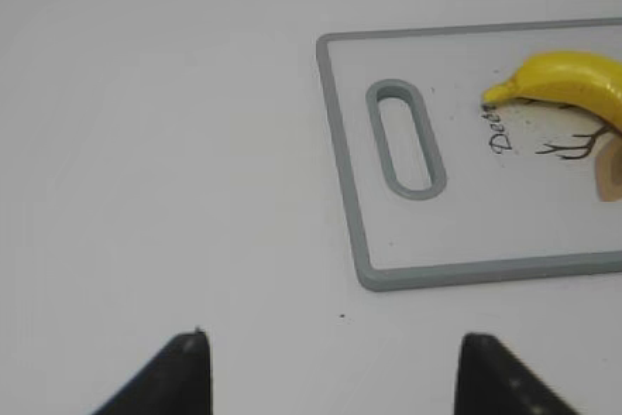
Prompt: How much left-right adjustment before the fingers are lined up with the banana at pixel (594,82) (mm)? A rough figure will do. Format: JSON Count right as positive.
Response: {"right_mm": 176}

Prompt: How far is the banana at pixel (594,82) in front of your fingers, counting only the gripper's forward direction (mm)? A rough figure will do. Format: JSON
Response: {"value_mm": 359}

